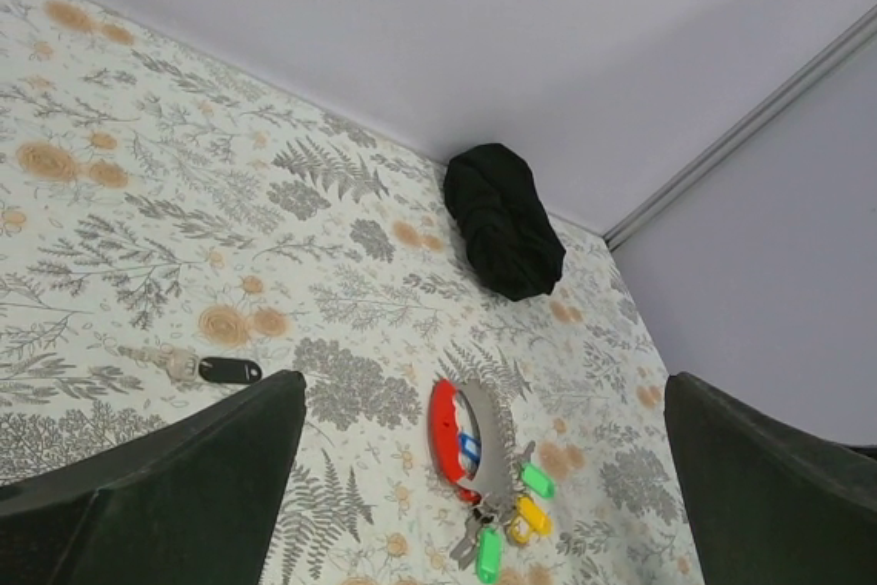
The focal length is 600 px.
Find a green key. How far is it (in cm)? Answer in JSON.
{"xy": [539, 481], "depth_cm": 60.9}
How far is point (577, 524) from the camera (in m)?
0.617
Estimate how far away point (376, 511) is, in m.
0.467
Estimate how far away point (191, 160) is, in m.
0.552
